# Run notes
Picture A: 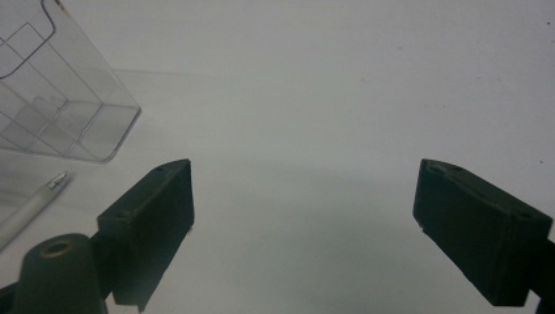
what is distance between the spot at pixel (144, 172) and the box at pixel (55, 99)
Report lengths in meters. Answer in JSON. {"estimate_m": 0.071}
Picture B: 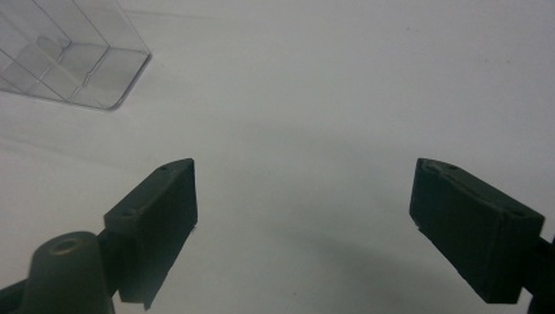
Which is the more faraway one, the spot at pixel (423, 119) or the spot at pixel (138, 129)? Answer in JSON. {"estimate": "spot at pixel (138, 129)"}
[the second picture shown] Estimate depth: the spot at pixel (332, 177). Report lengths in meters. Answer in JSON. {"estimate_m": 0.154}
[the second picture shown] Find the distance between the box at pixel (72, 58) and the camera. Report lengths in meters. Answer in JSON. {"estimate_m": 0.185}
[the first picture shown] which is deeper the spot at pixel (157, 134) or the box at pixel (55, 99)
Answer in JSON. {"estimate": "spot at pixel (157, 134)"}
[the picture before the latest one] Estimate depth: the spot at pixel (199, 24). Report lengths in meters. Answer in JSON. {"estimate_m": 0.311}
